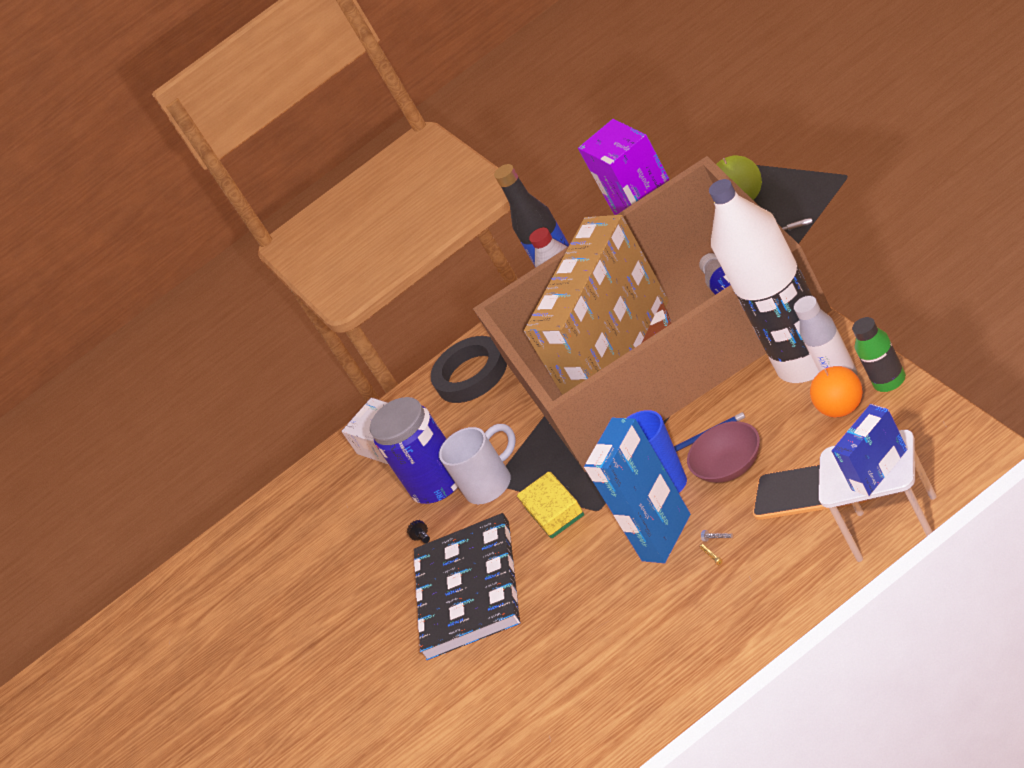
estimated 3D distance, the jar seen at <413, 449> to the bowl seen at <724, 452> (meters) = 0.4
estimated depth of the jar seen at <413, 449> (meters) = 3.1
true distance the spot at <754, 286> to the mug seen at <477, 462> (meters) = 0.5
